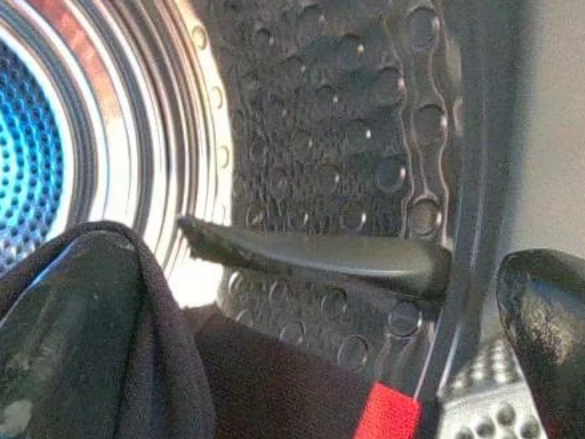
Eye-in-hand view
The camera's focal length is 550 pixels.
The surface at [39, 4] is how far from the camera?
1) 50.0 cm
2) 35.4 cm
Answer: 1
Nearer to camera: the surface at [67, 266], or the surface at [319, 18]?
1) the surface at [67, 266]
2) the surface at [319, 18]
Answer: 1
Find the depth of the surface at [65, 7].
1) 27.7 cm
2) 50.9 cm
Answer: 2
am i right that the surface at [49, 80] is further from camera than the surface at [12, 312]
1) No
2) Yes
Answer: 2
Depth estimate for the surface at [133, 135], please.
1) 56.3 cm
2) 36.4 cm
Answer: 1
